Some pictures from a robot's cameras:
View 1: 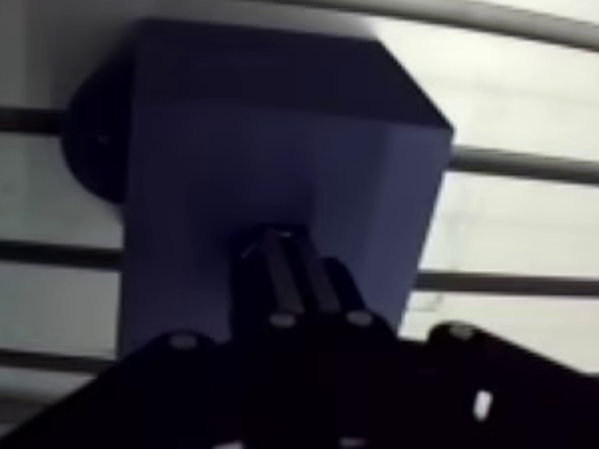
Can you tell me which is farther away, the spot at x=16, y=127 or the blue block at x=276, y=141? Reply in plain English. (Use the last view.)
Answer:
The spot at x=16, y=127 is further away.
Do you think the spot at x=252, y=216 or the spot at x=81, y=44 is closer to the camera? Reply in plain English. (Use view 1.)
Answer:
The spot at x=252, y=216 is closer to the camera.
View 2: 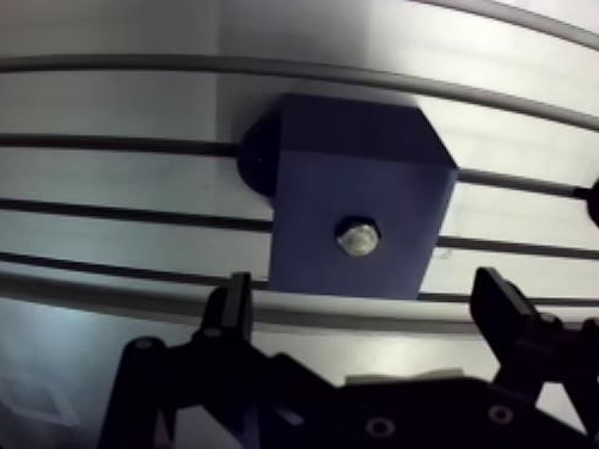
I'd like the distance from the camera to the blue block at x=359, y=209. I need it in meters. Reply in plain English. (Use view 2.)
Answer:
I'd estimate 0.191 meters.
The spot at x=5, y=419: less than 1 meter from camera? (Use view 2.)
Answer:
yes
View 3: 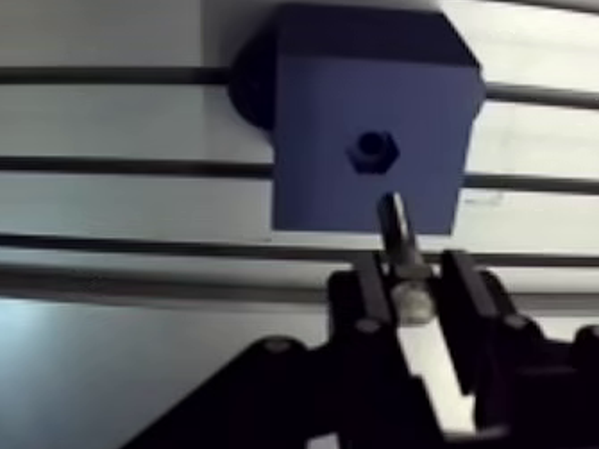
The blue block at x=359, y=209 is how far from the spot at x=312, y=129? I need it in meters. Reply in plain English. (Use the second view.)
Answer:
It's about 0.040 meters.
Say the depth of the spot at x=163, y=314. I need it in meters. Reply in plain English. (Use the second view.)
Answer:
It's roughly 0.317 meters from the lens.
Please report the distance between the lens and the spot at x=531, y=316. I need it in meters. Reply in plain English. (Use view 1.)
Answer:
Estimated at 0.302 meters.
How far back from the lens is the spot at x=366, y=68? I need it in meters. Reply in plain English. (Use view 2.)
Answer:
The camera is 0.225 meters from the spot at x=366, y=68.
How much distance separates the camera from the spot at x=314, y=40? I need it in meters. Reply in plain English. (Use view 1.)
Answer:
Maybe 0.221 meters.
